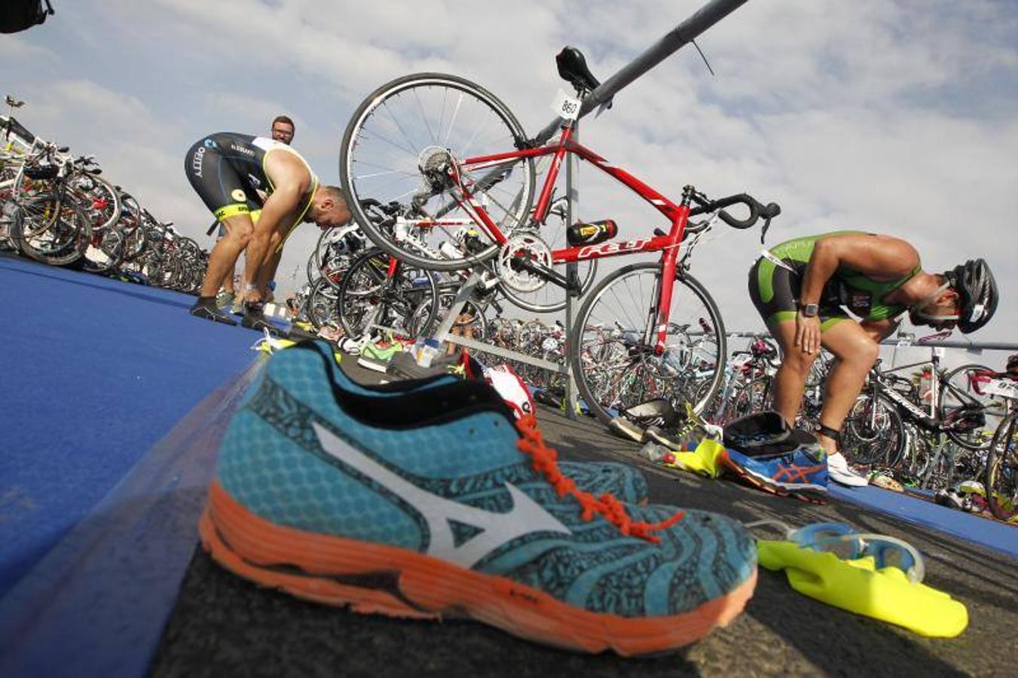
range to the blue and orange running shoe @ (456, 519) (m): 0.31
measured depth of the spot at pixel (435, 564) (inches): 12
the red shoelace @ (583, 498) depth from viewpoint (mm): 332
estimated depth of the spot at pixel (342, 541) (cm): 31
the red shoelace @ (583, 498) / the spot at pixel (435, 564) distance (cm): 8
